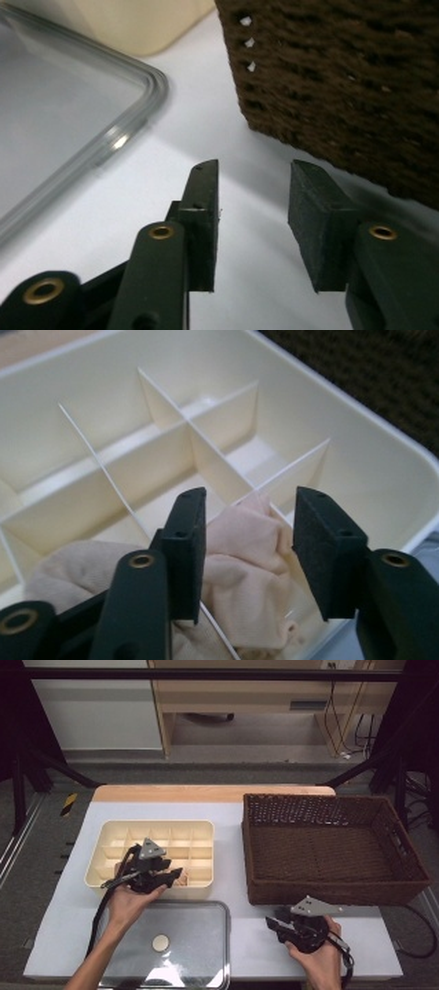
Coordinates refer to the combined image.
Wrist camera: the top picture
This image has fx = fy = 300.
> Work out how far the white table seen at (147, 199) is from the camera's viewpoint. Measure in mm. Return JSON.
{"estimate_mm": 151}
> Find the depth of the point at (263, 290). Measure in mm. Return JSON.
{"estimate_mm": 117}
> The point at (116, 60) is less than 170 mm from camera, true? Return JSON.
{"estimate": false}
> Which is farther away in this picture, the point at (129, 73) or the point at (99, 299)? Return JSON.
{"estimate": "point at (129, 73)"}
> Is the point at (317, 131) nearer the camera than the point at (66, 33) is? Return JSON.
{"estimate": true}
> What is the Euclidean distance between the white table seen at (147, 199) and the point at (336, 176), in mm? Return JSON.
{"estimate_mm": 93}
